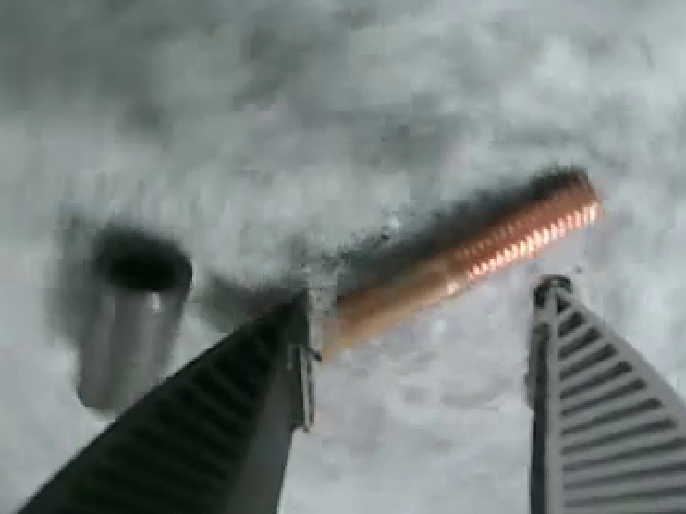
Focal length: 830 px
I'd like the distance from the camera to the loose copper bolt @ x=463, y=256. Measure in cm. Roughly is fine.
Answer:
18 cm
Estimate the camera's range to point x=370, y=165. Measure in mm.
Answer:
170 mm
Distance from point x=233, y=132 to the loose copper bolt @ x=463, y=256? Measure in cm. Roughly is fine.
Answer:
5 cm
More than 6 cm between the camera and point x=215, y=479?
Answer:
Yes
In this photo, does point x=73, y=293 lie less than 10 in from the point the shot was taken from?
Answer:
Yes
